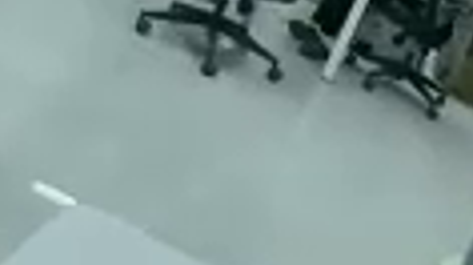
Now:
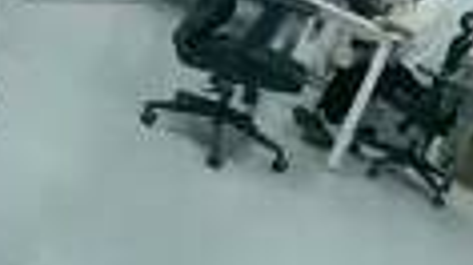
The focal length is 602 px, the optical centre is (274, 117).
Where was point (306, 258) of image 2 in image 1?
[301, 162]
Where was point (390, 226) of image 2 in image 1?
[385, 138]
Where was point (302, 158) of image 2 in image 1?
[297, 69]
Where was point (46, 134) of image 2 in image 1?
[40, 43]
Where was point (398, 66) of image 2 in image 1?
out of view
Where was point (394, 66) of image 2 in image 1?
out of view
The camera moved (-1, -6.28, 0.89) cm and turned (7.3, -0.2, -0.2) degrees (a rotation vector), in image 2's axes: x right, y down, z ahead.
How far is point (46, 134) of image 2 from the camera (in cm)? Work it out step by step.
In image 1: (40, 43)
Lens distortion: too large to triangulate
Depth ~ 202.2 cm
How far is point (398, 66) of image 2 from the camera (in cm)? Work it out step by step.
In image 1: out of view, so can't triangulate
Depth ~ 314.3 cm
